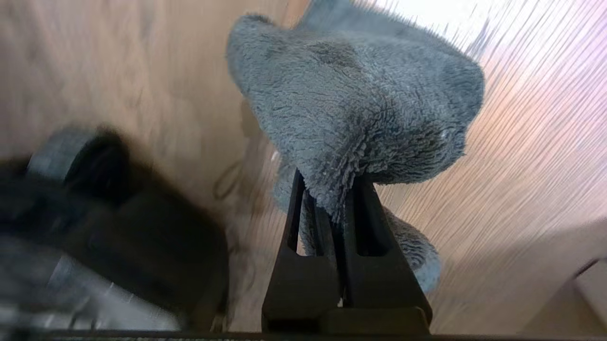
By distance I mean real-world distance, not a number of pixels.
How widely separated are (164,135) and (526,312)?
2.444 feet

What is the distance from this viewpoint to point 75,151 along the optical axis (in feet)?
1.357

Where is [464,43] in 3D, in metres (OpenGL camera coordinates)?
(0.179, 0.147, -0.348)

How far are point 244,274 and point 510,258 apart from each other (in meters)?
0.500

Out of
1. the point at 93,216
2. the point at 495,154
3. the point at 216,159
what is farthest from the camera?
the point at 216,159

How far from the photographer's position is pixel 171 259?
1.303ft

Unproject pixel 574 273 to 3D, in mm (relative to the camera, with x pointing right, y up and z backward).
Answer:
(458, -173, -522)

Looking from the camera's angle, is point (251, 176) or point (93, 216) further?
point (251, 176)

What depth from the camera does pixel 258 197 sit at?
20.88 inches

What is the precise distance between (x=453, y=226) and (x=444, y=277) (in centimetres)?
12.9

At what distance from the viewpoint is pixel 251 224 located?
56.7 centimetres

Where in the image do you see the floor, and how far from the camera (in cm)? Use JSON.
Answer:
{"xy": [521, 166], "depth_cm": 41.7}

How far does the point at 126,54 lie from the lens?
42.4cm

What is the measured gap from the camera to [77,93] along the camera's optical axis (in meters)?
0.468

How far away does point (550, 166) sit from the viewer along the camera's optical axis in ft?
1.352

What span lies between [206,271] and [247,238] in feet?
0.494

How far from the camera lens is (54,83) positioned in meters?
0.463

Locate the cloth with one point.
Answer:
(360,104)

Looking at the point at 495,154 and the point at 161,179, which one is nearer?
the point at 495,154
